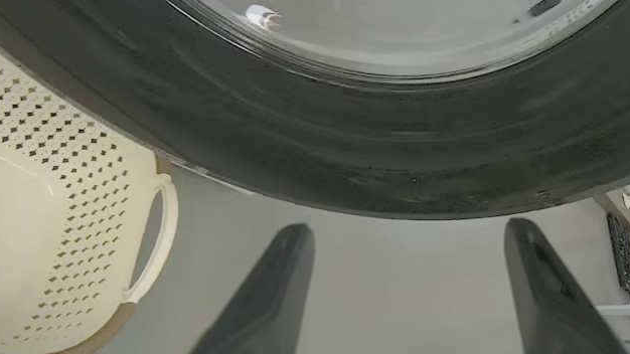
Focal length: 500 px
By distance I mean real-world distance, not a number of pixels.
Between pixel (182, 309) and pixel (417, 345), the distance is 0.451 metres.
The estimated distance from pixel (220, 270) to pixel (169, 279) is 0.066 metres.
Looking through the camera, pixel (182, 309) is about 0.593 metres away.
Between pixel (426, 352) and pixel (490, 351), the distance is 0.232 metres.
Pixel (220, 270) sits 0.641 metres from the camera.
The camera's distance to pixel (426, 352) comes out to 0.881 metres.
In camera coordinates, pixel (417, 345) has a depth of 0.873 metres.
